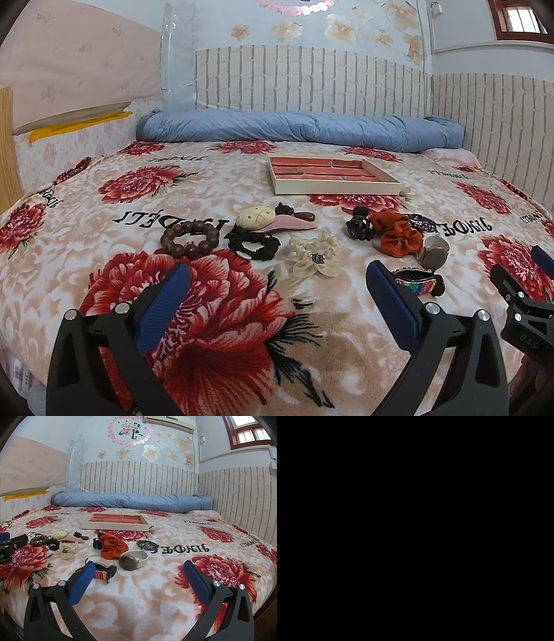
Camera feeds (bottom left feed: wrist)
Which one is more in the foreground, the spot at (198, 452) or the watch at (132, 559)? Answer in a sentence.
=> Of the watch at (132, 559) and the spot at (198, 452), the one nearer the lens is the watch at (132, 559).
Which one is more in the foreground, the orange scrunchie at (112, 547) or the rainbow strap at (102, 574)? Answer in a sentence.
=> Of the rainbow strap at (102, 574) and the orange scrunchie at (112, 547), the one nearer the lens is the rainbow strap.
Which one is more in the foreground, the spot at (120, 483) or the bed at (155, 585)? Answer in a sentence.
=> Of the bed at (155, 585) and the spot at (120, 483), the one nearer the lens is the bed at (155, 585).
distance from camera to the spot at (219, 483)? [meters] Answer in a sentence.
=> Looking through the camera, the spot at (219, 483) is about 0.928 m away.
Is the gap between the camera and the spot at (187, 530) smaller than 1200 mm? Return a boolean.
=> True
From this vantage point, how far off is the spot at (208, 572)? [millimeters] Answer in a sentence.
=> The spot at (208, 572) lies at roughly 220 mm from the camera.
